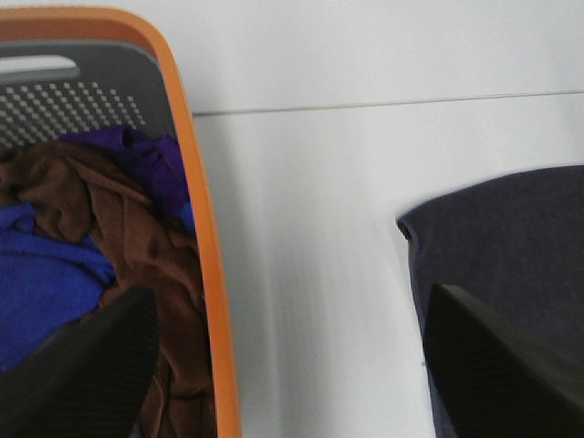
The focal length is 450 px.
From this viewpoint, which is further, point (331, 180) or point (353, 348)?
point (331, 180)

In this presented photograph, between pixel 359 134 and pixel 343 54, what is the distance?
0.10m

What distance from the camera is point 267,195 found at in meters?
0.46

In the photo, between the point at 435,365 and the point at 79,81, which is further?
the point at 79,81

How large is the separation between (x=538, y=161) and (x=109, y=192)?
1.422ft

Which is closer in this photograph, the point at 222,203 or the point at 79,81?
the point at 79,81

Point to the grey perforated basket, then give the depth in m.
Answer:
(201, 229), 0.245 m

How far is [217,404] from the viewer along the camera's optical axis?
0.22m

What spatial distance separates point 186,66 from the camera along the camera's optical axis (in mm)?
490

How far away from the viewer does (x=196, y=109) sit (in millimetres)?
476

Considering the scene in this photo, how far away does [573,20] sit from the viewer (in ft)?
1.78

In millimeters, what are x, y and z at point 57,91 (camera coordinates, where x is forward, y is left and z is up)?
(347, 177, 82)

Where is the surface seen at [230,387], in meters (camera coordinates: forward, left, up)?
(0.223, 0.029, -0.092)

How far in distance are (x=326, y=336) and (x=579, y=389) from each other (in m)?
0.36

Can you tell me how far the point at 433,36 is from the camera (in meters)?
0.52

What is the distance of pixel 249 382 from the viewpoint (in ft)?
1.33

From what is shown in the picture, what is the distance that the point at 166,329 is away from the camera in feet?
1.10

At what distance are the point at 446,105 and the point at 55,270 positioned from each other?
41.7 centimetres
